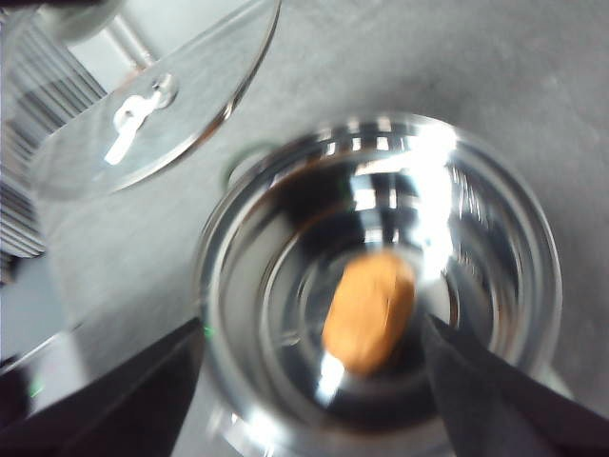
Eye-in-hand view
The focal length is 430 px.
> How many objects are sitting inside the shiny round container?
There is one object inside it.
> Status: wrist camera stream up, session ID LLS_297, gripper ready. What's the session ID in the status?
LLS_297
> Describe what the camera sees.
A lumpy orange-brown object sits in a shiny round metal container on a grey surface, with a clear lid raised at the upper left.
> Less than 20cm from the camera: is that where the potato at (370, 308) is? Write 1 for yes and 0 for no.
0
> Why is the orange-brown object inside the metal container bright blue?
It's not blue, it's orange-brown.
> Find out if the spot at (276, 276) is farther than 22cm from the camera
Write 1 for yes and 0 for no.
1
